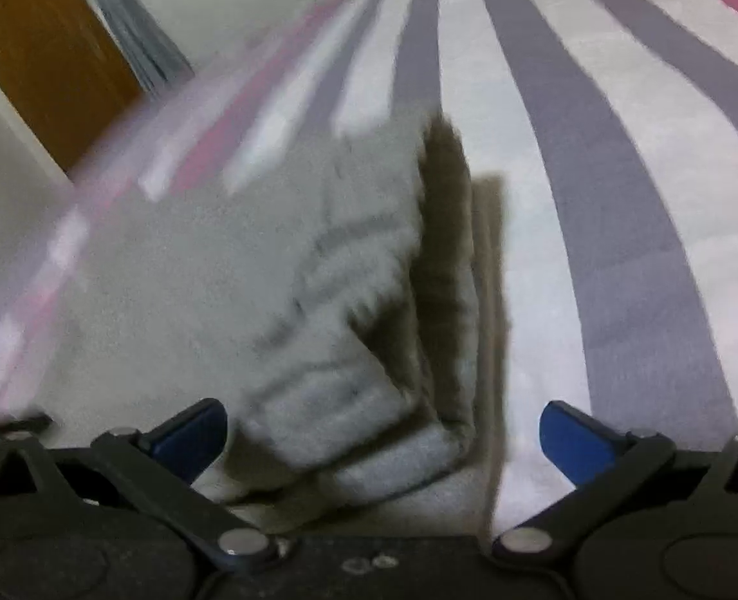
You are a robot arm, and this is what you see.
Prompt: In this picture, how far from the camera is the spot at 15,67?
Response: The photo places the spot at 15,67 at a depth of 1.556 m.

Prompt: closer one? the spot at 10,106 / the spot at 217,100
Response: Between the spot at 217,100 and the spot at 10,106, the nearer to the camera turns out to be the spot at 217,100.

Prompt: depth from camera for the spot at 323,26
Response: The estimated depth of the spot at 323,26 from the camera is 0.699 m.

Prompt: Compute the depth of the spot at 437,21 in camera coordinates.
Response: Seen from the camera, the spot at 437,21 lies at a depth of 0.444 m.

